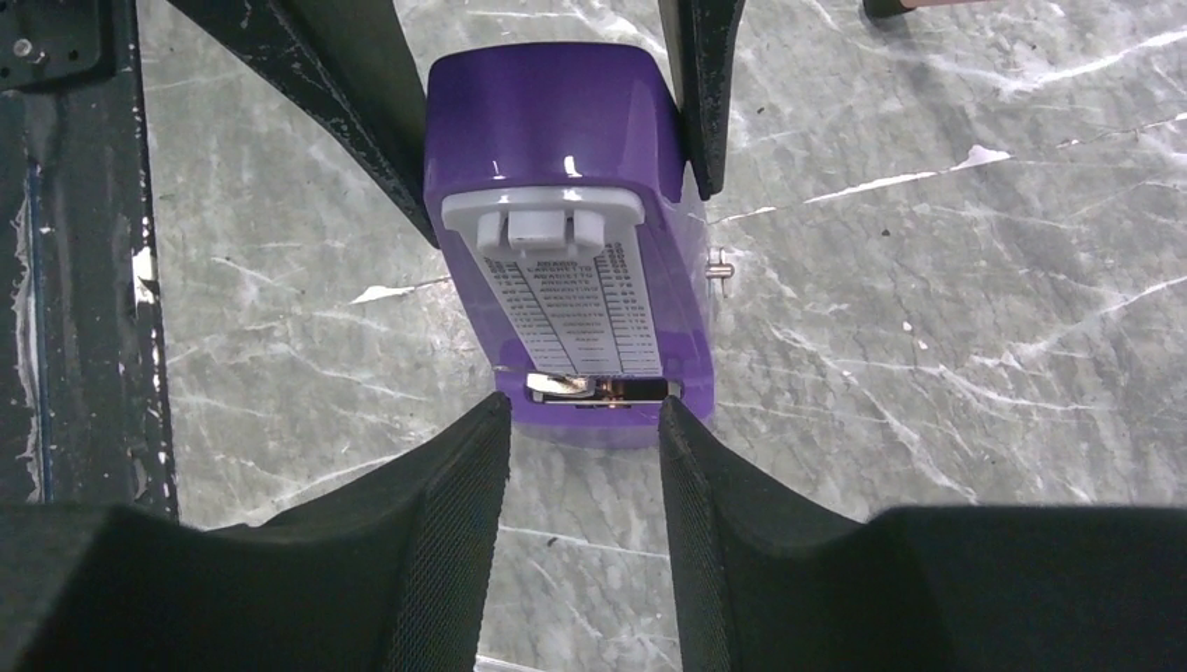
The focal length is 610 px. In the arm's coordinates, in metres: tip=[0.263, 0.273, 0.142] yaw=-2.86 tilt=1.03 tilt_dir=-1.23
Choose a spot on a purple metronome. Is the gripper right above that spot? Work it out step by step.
Purple metronome: at (566, 210)
Going straight down, the gripper lands at: (607, 416)
Error right in the picture ≈ 0.004 m
Error up in the picture ≈ 0.030 m
Picture right, in the arm's axes = (cos(yaw), sin(yaw)) = (cos(-2.86), sin(-2.86)) = (-0.961, -0.278)
Picture up, in the arm's axes = (-sin(yaw), cos(yaw)) = (0.278, -0.961)
Move = error right * picture right + error up * picture up = 0.004 * (-0.961, -0.278) + 0.030 * (0.278, -0.961) = (0.004, -0.030) m
New position = tip + move = (0.263, 0.273) + (0.004, -0.030) = (0.267, 0.243) m
Distance to move = sqrt(0.004^2 + (-0.030)^2) = 0.030 m
Lined up (within 0.02 m)? 0.030 >= 0.02, so no
